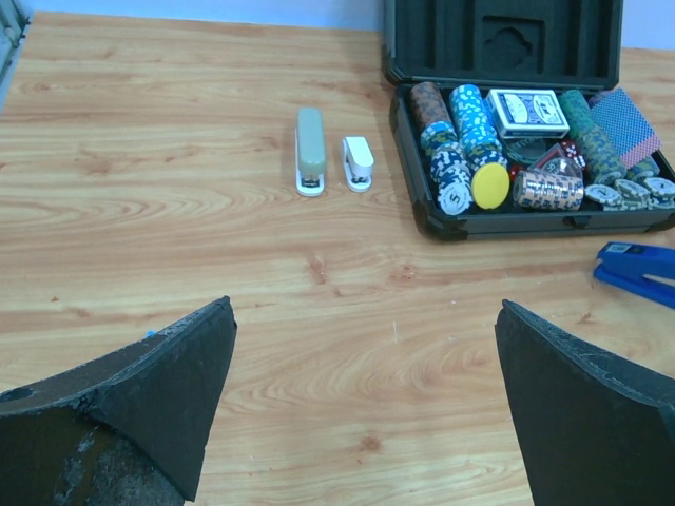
Give the 3D distance separating the spot at pixel (268, 40) and the spot at pixel (361, 370). Tell me briefly.

Just about 0.484 m.

Give the 3D distance separating the spot at pixel (442, 73) and the spot at pixel (142, 403). Tell me briefly.

Just about 0.564 m.

Give the 3D distance separating the spot at pixel (94, 22) and the spot at pixel (147, 325). Tell me briefly.

Just about 0.453 m.

Camera distance of the spot at pixel (442, 73)? Tell me briefly.

Looks like 0.564 m.

Which is farther from the spot the photo was taken from, the spot at pixel (640, 394) or the spot at pixel (147, 325)? Tell me briefly.

The spot at pixel (147, 325) is the more distant one.

Judge whether the spot at pixel (361, 370) lies more than 0.76 m away from the camera. Return a boolean.

False

Which of these is closer to the viewer: the spot at pixel (94, 22) or the spot at pixel (142, 403)? Tell me briefly.

The spot at pixel (142, 403) is in front.

What distance separates the spot at pixel (268, 40) from the camera? Tell me briefly.

Around 0.646 m.

